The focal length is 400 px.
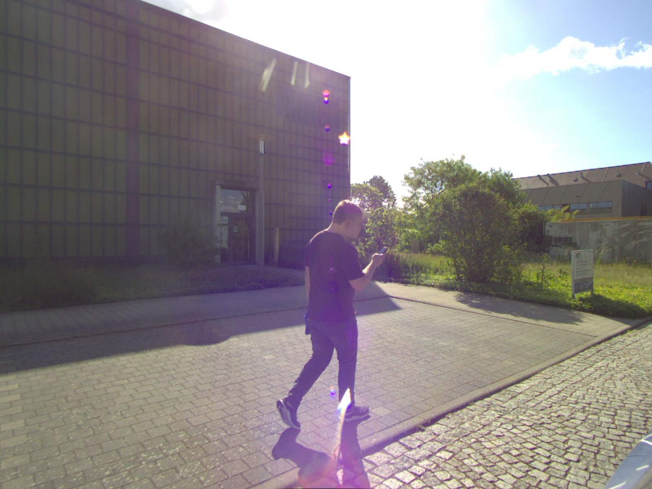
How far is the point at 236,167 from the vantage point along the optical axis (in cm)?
1843

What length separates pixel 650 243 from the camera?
64.6 feet

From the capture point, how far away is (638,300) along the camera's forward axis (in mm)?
9119

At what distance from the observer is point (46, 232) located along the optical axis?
45.5ft

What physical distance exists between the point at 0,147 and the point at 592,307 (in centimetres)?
1735

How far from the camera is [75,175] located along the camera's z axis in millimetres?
14427

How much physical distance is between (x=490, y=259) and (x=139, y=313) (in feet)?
30.1

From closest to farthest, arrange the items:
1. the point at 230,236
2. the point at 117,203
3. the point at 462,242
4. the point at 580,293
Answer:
the point at 580,293, the point at 462,242, the point at 117,203, the point at 230,236

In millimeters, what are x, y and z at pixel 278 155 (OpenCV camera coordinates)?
(-2353, -4195, 19864)

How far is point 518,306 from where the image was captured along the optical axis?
871cm

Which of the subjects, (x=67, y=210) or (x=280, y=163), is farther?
(x=280, y=163)

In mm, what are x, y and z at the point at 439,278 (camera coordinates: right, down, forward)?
(3533, 1026, 12544)

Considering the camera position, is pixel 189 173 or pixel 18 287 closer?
pixel 18 287

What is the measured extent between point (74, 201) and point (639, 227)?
25153 mm

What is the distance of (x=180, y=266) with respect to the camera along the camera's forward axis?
13.9 meters

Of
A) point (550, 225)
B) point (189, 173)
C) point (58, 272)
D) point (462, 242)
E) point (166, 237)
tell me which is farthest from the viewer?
point (550, 225)

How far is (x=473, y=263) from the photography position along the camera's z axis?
12.4m

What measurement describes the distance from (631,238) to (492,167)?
8.99 metres

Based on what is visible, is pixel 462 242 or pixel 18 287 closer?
pixel 18 287

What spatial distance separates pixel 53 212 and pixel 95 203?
1.31 meters

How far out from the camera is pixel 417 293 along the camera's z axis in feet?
33.7

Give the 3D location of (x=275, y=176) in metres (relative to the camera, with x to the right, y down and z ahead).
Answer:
(-2.47, -3.22, 19.77)

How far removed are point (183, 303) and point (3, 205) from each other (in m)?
9.16
